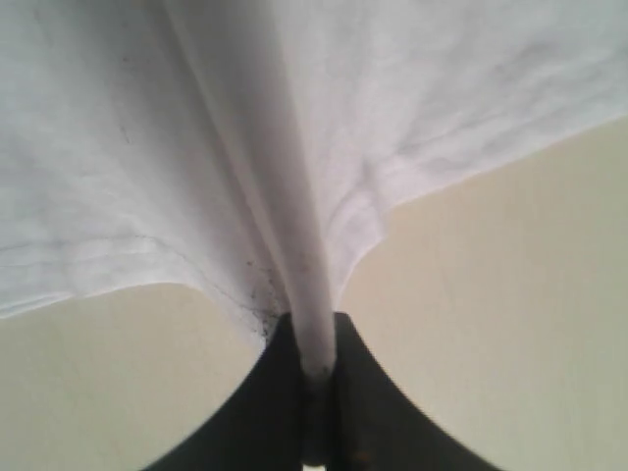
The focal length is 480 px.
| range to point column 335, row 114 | 16.5cm |
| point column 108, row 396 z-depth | 18.2cm |
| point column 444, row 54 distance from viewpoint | 16.9cm |
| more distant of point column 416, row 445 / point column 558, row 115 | Point column 558, row 115 |
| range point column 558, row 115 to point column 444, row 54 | 5.2cm |
